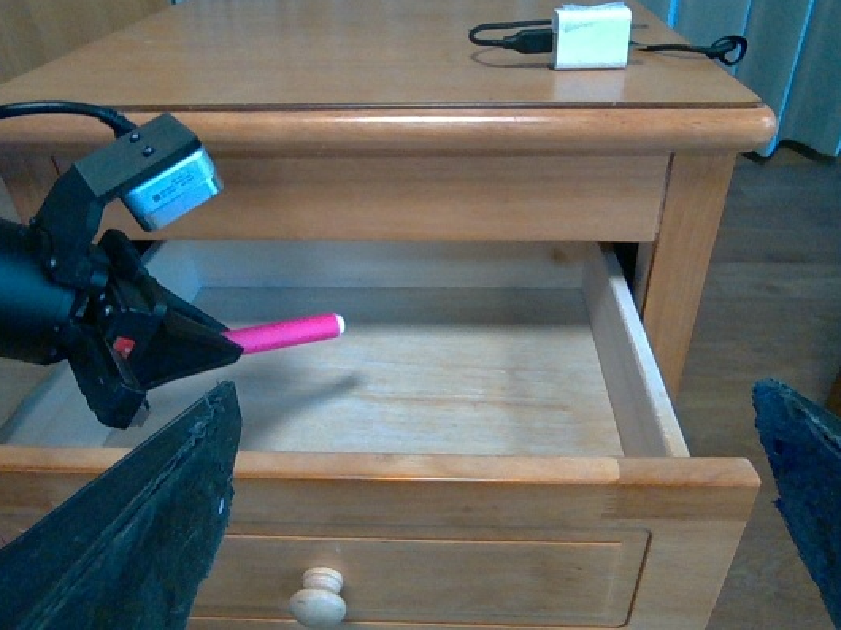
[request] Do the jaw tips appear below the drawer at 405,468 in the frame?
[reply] nope
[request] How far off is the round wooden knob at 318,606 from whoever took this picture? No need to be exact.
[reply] roughly 0.27 m
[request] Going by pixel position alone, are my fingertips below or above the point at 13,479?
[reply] above
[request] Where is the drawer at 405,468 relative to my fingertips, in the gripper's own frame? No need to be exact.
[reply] left: 0.02 m, down: 0.13 m and forward: 0.10 m
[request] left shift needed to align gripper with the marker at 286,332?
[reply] yep
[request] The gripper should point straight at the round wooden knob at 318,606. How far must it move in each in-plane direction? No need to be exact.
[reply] left: 0.06 m and down: 0.20 m
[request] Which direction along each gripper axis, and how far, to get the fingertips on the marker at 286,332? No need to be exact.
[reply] left: 0.10 m, down: 0.15 m and forward: 0.22 m
